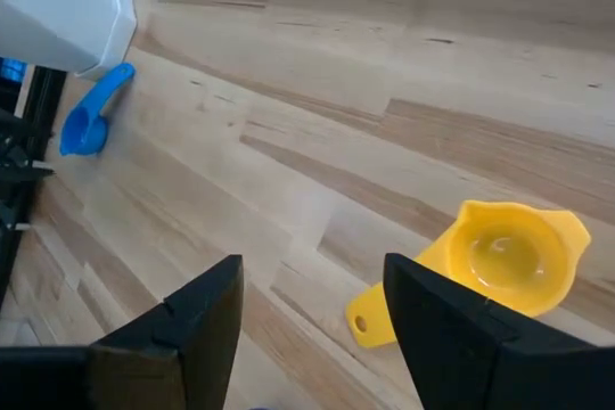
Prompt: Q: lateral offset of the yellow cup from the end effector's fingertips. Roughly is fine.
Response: 103 millimeters to the right.

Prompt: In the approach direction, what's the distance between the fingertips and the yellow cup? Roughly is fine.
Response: Roughly 69 millimeters.

